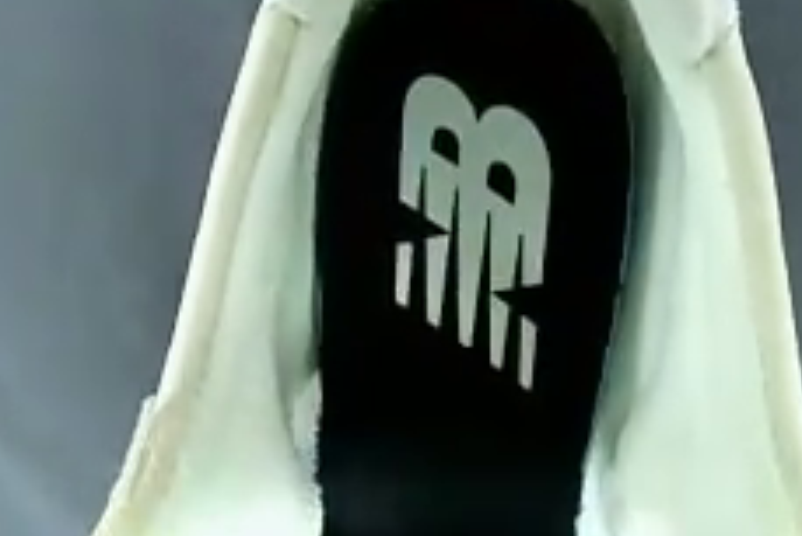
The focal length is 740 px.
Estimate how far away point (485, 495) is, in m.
0.152
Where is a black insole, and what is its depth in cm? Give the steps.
Pixel: (474, 183)
Endpoints: (323, 380), (600, 380)
Apparent size = 600 - 323 = 277 px
Actual size ≈ 5.7 cm
Distance = focal length × actual size / apparent size = 740 × 5.7 / 277 = 15.2 cm
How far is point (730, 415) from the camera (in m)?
0.097
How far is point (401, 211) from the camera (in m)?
0.144
